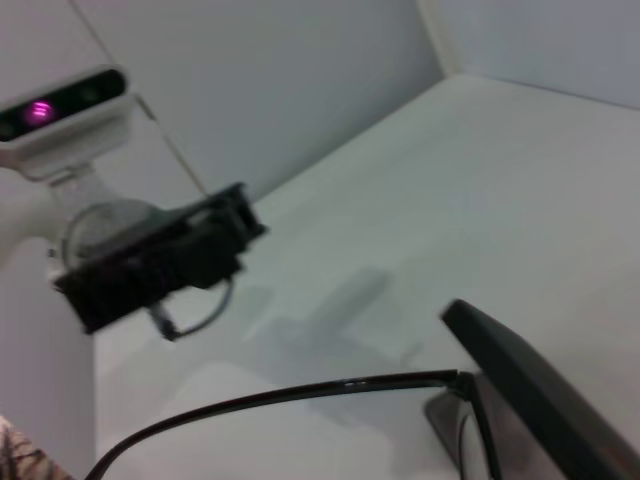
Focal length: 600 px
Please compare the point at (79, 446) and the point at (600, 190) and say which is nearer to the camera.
The point at (600, 190) is closer.
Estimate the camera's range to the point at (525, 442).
It's roughly 36.1 cm from the lens.
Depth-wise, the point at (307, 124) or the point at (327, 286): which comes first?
I'd say the point at (327, 286).
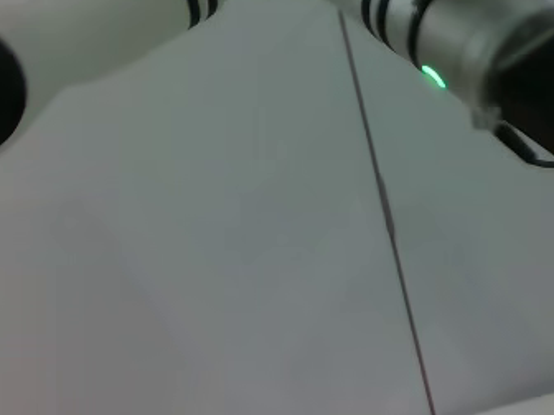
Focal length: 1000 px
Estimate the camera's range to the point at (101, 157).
It's roughly 76.5 cm from the lens.
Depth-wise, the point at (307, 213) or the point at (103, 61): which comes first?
I'd say the point at (103, 61).
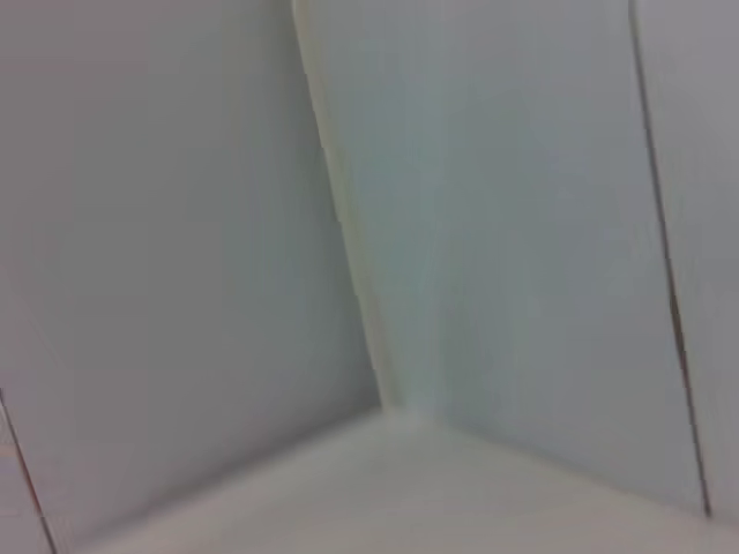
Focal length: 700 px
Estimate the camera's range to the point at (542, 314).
It's roughly 59.6 cm from the lens.
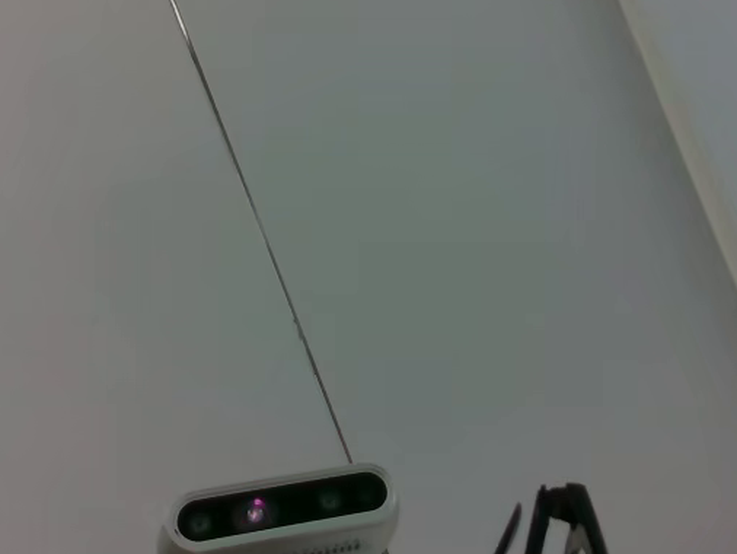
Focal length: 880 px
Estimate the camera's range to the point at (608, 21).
It's roughly 78.3 cm from the lens.
